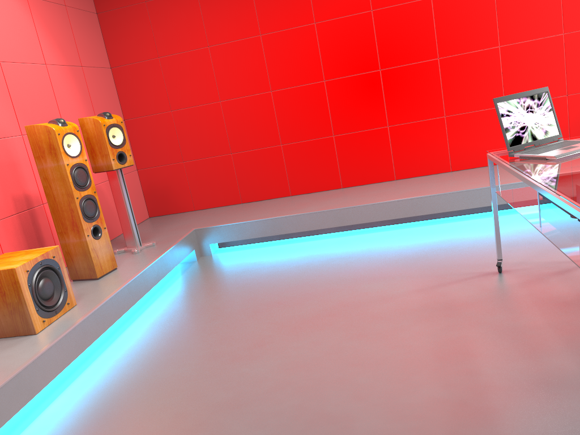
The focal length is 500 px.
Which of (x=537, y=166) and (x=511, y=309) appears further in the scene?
(x=511, y=309)

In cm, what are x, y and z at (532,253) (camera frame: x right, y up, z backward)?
(145, -22, -300)

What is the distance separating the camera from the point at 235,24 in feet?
14.9

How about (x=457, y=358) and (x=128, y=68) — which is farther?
(x=128, y=68)

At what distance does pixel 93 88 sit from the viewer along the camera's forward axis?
14.7 ft

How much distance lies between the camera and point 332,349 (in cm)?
234

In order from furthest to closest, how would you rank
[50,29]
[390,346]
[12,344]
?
[50,29] → [12,344] → [390,346]

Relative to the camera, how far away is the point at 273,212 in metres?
4.28

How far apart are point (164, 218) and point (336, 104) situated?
6.57 ft

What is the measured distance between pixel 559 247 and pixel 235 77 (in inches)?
139

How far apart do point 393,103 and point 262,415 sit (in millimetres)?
3275

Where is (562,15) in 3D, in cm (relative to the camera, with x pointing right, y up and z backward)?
(222, 165, -410)

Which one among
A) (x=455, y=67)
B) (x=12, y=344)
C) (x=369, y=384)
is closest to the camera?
(x=369, y=384)

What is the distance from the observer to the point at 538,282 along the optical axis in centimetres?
261

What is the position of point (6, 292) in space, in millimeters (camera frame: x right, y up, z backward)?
(-1403, -371, -2486)

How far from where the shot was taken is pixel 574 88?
4.22 metres

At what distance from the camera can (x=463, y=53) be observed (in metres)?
4.29

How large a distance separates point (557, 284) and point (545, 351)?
67 cm

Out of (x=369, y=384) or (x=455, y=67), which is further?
(x=455, y=67)

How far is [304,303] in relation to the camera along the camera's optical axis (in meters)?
2.91

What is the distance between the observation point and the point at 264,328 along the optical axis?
8.80ft

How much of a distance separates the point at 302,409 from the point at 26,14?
3.51m

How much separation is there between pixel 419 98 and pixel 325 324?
8.62 ft
